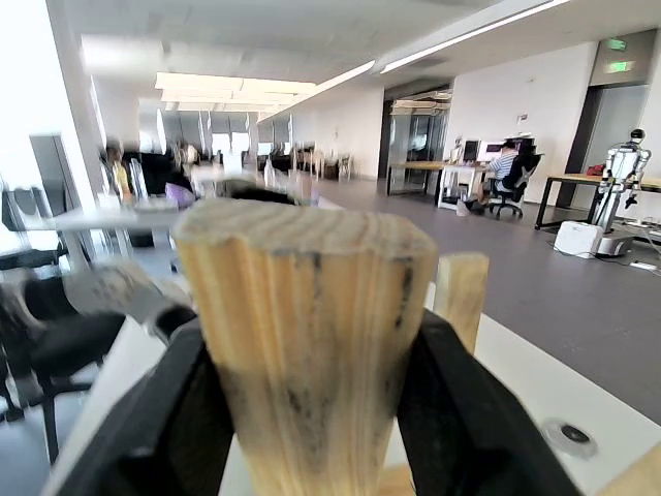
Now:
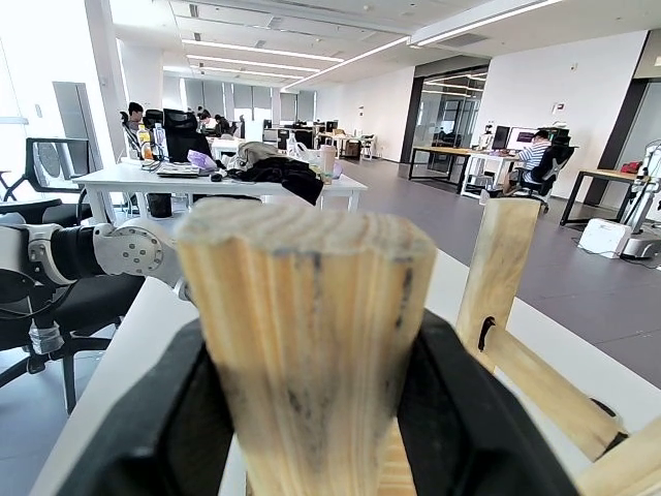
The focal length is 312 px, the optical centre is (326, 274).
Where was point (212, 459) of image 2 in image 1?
on the gripper
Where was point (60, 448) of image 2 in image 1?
out of view
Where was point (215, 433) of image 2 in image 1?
on the gripper
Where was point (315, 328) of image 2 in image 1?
moved
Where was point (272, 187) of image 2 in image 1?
hidden
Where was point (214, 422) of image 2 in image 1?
on the gripper
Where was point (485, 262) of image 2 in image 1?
hidden
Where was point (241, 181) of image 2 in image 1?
hidden
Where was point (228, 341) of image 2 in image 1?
on the gripper
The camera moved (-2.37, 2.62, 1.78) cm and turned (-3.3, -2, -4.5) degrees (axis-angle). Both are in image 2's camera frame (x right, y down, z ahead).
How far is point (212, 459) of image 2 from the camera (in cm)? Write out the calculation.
Match in image 1: it moves with the camera, so can't triangulate
Estimated depth ≈ 6.8 cm
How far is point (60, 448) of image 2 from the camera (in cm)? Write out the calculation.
Match in image 1: out of view, so can't triangulate
Estimated depth ≈ 28.5 cm
